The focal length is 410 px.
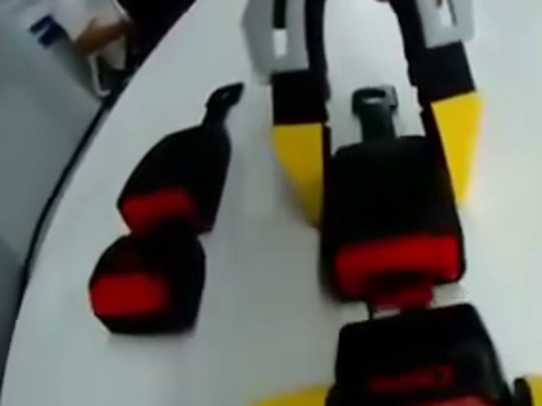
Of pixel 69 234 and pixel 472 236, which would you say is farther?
pixel 69 234

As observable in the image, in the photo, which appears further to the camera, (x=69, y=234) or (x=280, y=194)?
(x=69, y=234)

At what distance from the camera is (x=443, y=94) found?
14.4cm

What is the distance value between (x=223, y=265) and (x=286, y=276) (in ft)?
0.111

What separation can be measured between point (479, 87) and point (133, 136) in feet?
0.876

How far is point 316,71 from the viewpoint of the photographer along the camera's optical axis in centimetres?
15.9

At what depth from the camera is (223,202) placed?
223 mm

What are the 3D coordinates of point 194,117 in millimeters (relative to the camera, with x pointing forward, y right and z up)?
(308, -62, 64)

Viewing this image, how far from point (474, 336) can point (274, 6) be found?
0.468 ft

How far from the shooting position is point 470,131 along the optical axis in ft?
0.481

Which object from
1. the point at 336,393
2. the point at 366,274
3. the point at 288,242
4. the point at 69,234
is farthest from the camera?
the point at 69,234

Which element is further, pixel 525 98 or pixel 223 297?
pixel 525 98

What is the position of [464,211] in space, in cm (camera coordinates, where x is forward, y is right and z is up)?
(16.4, 8.5, -0.4)

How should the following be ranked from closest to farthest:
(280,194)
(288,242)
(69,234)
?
(288,242)
(280,194)
(69,234)

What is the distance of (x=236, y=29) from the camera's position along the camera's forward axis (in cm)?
44.2

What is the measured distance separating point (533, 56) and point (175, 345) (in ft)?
0.976

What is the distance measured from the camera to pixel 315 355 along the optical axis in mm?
143

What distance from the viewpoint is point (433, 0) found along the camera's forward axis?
136 millimetres

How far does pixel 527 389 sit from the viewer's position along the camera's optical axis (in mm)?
80

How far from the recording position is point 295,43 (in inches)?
6.12

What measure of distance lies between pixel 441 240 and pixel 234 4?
1.726 ft

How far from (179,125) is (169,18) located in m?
0.924

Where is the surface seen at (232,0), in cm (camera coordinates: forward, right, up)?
(56.3, -7.8, 29.8)
